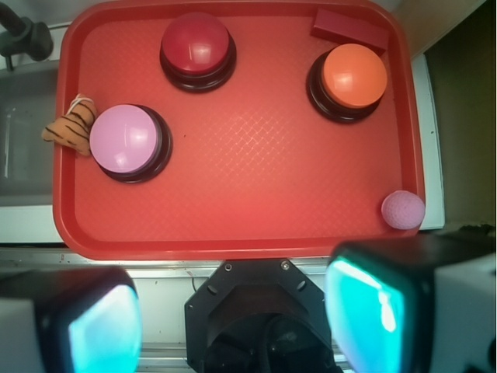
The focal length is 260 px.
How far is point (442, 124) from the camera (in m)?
0.29
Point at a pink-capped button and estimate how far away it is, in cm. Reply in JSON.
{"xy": [125, 140], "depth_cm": 25.1}
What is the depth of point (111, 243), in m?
0.28
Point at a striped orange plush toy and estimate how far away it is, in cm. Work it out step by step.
Position in the image: (72, 127)
Edges: (64, 146), (84, 96)
Size in pixels = √((84 - 64)² + (146 - 96)²) = 54 px
Real size ≈ 5.7 cm
Distance from the camera = focal length · real size / size in pixels = 260 · 5.7 / 54 = 27.4 cm
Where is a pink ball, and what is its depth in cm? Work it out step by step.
Position in the image: (403, 208)
Edges: (380, 210), (425, 210)
Size in pixels = 425 - 380 = 45 px
Real size ≈ 4.5 cm
Distance from the camera = focal length · real size / size in pixels = 260 · 4.5 / 45 = 26.0 cm
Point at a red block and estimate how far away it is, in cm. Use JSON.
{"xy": [349, 29], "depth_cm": 28.1}
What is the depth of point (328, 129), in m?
0.29
